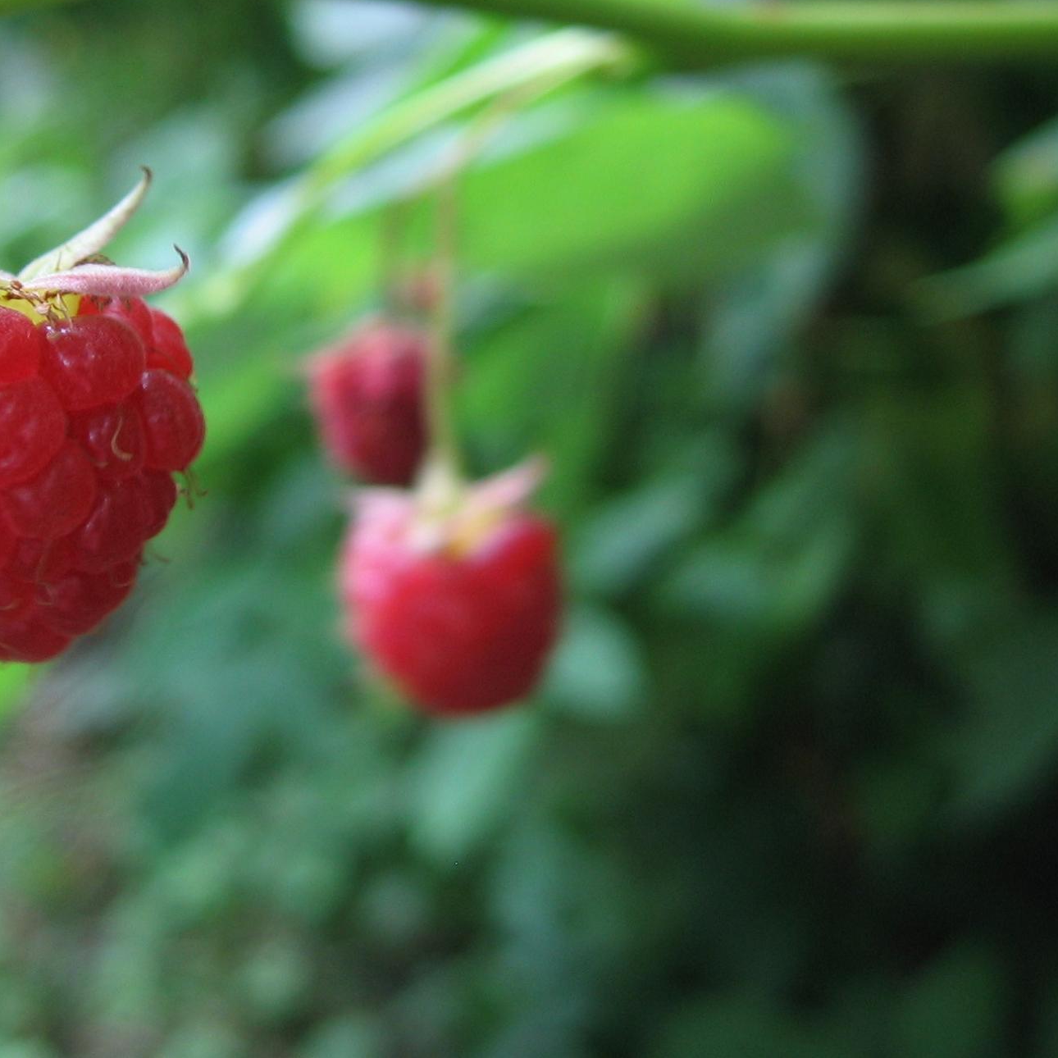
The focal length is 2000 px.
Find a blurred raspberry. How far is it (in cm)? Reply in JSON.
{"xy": [373, 402], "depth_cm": 18.0}
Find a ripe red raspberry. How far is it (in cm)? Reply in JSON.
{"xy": [0, 439], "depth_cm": 10.0}
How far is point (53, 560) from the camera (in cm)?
10.2
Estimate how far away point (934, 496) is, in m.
0.25
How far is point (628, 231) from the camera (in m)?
0.19
